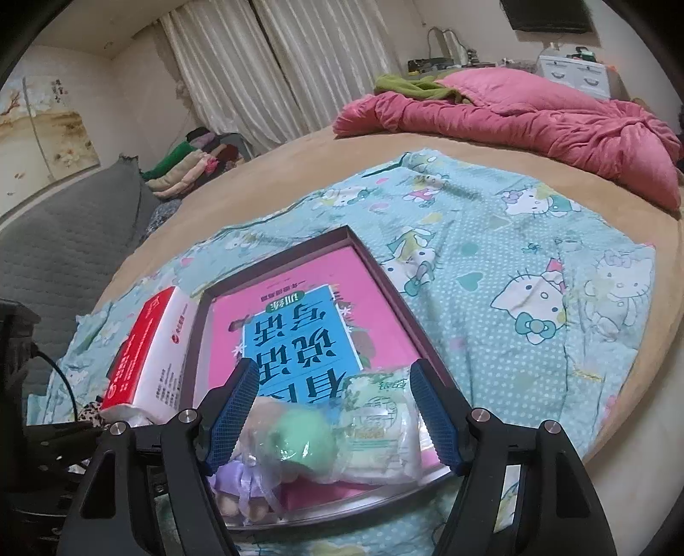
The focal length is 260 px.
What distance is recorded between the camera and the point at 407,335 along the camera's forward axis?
21.9 centimetres

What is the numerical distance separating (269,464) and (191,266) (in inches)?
20.39

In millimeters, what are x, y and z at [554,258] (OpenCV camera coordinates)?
(228, -36, 206)

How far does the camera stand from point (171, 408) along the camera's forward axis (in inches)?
7.63

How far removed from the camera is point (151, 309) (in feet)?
0.85

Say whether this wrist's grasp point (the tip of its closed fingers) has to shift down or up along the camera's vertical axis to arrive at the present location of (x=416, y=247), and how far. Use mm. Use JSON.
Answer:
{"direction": "up", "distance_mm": 86}

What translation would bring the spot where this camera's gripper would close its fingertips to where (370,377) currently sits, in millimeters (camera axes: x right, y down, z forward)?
(21, 22, 44)

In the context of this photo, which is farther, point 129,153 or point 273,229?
point 129,153

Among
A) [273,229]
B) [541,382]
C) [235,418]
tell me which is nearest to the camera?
[235,418]

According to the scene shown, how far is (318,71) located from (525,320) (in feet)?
9.76

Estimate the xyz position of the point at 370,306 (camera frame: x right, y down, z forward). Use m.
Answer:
(0.032, 0.013, 0.259)

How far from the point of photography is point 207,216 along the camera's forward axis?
799mm

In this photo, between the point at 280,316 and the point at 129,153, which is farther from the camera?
the point at 129,153

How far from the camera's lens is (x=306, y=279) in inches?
12.89

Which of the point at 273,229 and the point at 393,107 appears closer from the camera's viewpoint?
the point at 273,229

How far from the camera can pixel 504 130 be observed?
422 mm

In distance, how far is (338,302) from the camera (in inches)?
10.96

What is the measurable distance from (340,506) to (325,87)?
10.028 ft

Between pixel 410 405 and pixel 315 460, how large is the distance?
0.07 metres

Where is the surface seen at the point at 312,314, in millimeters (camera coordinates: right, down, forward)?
(-26, 23, 278)

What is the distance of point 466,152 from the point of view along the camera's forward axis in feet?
1.63

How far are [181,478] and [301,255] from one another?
319mm

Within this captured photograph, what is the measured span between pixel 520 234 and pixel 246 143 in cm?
277.5

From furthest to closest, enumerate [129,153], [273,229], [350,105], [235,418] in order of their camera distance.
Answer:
[129,153]
[350,105]
[273,229]
[235,418]

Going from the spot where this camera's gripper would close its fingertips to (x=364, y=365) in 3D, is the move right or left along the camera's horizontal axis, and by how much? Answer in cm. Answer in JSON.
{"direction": "right", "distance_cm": 2.1}

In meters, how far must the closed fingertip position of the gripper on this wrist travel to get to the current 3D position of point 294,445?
0.06

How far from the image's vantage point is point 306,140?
134.0 cm
